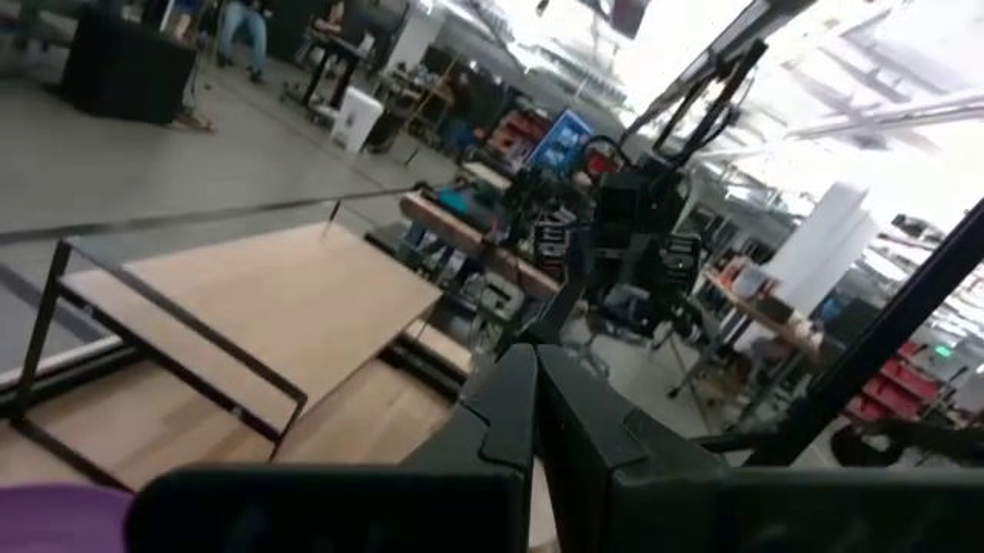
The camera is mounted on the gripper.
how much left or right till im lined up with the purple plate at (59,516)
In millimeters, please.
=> Left 313mm
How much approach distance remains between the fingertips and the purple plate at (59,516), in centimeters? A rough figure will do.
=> ~17cm
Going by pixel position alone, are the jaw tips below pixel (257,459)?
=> No
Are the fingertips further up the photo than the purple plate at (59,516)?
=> Yes
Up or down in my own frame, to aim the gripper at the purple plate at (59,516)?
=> Down
